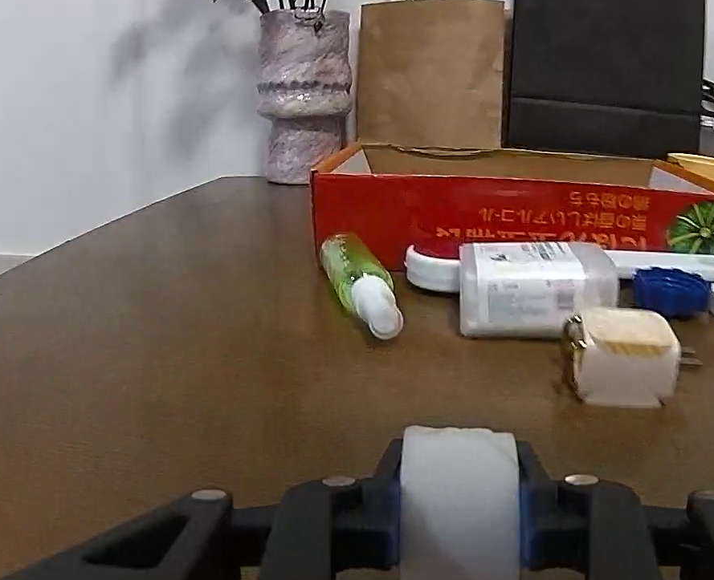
**As seen in the photo, which lies farther from the camera: the long red cardboard box seen at (530, 223) or the blue cap seen at (671, 291)?
[A] the blue cap
[B] the long red cardboard box**
B

**Is the white wall plug seen at (622, 355) more remote from the camera than the white roll seen at (459, 520)?
[A] No
[B] Yes**
B

**From where this photo was taken, how far away is the big brown wooden table seen at (64, 351)?
[A] 0.56 m
[B] 0.31 m**
B

**Estimate the real-world distance between the black paper bag seen at (606, 54) and the blue cap seen at (671, 291).
[A] 1.60 m
[B] 0.86 m
[C] 0.46 m**
C

**What is the true 3D distance from the white roll seen at (459, 520) to the green spray bottle seen at (359, 283)?
[A] 0.10 m
[B] 0.22 m
[C] 0.05 m
[D] 0.02 m**
B

**How far back is the black paper bag seen at (606, 54) relative to the spot at pixel (150, 307), as seen by the camera?
[A] 0.45 m
[B] 0.29 m**
B

**distance from camera to the spot at pixel (414, 410)?
[A] 0.46 m
[B] 1.60 m
[C] 0.86 m
[D] 0.25 m**
D

**From this vantage point, how far off is the brown paper bag seen at (430, 70)?
[A] 0.76 m
[B] 0.53 m**
A

